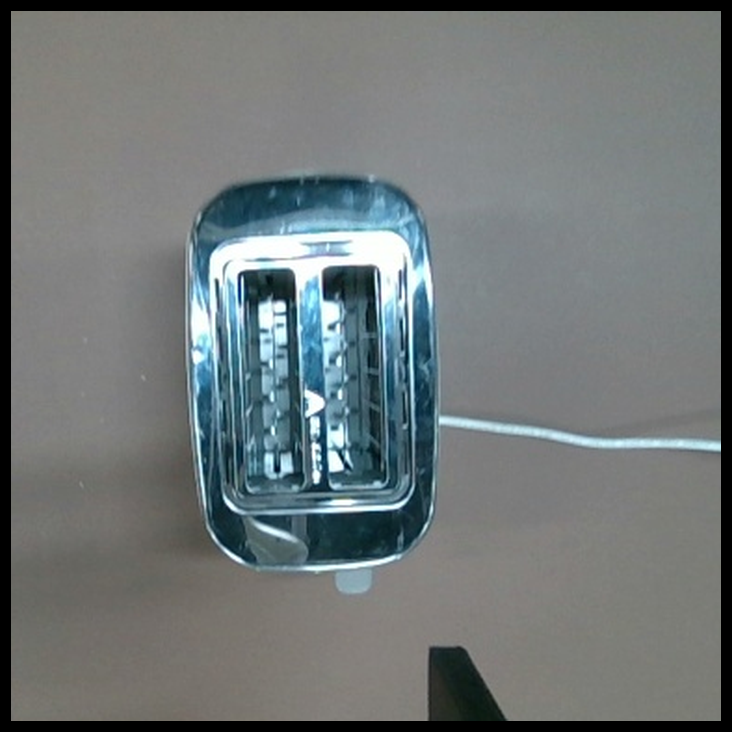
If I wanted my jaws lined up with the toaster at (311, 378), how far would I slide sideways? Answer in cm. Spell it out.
right: four centimetres
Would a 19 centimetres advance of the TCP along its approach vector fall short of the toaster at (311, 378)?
yes
